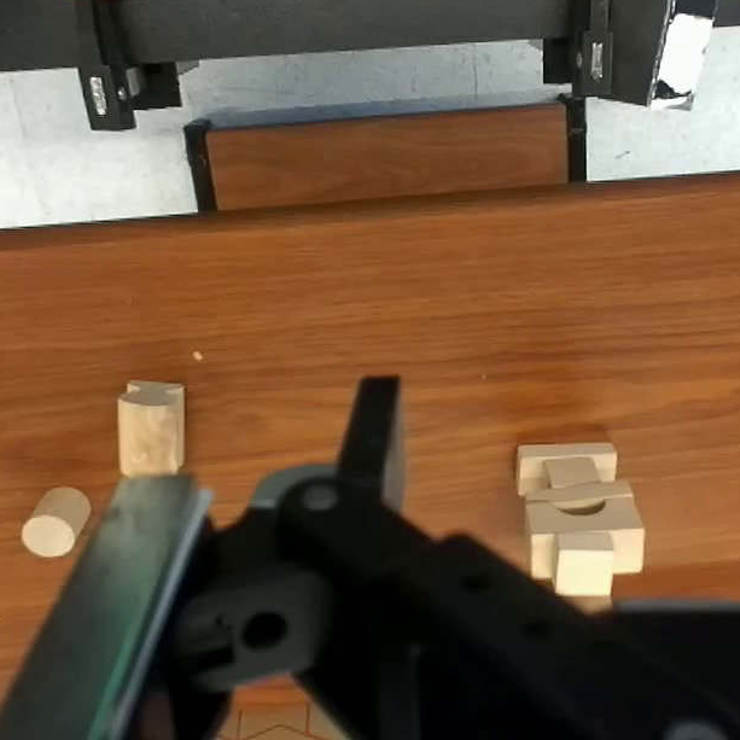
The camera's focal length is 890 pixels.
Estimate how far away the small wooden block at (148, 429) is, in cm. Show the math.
True size: about 3.6 cm
Opposite edges: (118, 429), (184, 429)
Apparent size = 184 - 118 = 66 px
Depth = focal length * true size / apparent size = 890 * 3.6 / 66 = 48.5 cm
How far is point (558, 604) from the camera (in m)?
0.089
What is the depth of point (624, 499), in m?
0.504
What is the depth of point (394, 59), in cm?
116.0
